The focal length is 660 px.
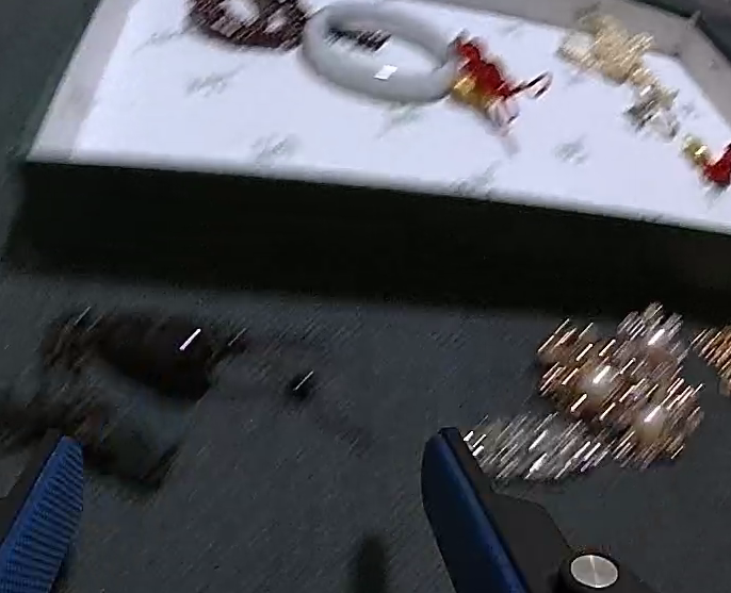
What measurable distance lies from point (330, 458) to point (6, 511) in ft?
0.276

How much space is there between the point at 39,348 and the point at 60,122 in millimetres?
76

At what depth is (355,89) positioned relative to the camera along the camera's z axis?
253 millimetres

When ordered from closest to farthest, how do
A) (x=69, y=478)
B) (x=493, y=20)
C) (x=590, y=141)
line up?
(x=69, y=478), (x=590, y=141), (x=493, y=20)

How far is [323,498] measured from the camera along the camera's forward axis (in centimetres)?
14.6

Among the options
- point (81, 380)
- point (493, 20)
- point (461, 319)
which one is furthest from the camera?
point (493, 20)

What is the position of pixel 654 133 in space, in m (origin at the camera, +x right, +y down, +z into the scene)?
(0.144, -0.077, 0.293)

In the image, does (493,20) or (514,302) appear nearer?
(514,302)

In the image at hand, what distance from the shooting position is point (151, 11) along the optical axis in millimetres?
273

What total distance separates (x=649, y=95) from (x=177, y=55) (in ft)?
0.790

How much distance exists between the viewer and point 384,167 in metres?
0.227

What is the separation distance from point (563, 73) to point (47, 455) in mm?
297

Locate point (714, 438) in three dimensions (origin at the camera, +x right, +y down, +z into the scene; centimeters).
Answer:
(11.1, 4.4, 18.3)

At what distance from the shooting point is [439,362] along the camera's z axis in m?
0.179

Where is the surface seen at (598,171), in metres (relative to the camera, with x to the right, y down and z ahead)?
(0.098, -0.050, 0.258)

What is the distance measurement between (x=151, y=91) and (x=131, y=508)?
0.531 ft

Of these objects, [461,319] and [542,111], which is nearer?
[461,319]

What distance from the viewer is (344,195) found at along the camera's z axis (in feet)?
0.544

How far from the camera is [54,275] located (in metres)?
0.169

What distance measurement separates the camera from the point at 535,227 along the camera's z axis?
0.593 ft

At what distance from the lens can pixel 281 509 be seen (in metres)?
0.142

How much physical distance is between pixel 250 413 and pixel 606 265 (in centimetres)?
11.7

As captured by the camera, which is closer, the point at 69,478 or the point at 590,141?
the point at 69,478
